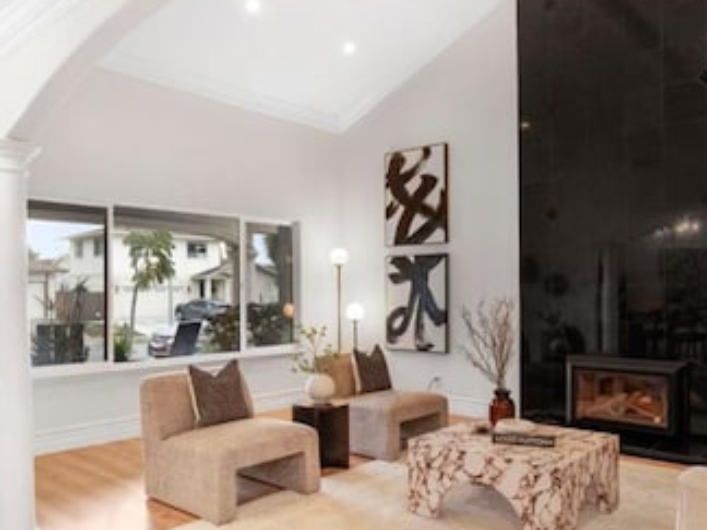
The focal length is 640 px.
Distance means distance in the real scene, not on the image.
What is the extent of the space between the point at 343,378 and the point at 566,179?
2534 mm

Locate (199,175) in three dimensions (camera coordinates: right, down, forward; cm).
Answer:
(-148, -85, 605)

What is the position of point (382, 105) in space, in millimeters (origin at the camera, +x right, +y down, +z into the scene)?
(305, -1755, 7204)

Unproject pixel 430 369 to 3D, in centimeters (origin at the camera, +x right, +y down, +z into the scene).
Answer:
(80, 111, 674)

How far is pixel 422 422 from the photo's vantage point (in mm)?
5271

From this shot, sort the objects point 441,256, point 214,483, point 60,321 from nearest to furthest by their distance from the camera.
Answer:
point 214,483 → point 60,321 → point 441,256

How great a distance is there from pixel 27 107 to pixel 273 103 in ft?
13.1

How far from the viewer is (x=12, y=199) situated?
3.04 m

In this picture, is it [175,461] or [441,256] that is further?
[441,256]

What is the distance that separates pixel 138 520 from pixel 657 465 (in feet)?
11.9

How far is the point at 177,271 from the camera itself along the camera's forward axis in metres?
5.83

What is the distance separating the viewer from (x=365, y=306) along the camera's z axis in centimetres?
720

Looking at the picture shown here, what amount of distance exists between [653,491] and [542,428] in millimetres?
894

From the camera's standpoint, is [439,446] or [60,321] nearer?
[439,446]

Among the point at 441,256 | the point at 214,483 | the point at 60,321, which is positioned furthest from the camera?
the point at 441,256

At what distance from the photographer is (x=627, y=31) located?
537cm

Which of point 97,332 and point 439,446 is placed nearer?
point 439,446

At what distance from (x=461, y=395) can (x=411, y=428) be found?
136cm

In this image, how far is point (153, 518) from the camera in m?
3.52

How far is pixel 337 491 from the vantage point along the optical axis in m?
3.95

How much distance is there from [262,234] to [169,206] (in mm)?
1178

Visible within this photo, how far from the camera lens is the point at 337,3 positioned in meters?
5.51

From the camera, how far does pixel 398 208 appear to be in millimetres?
6947
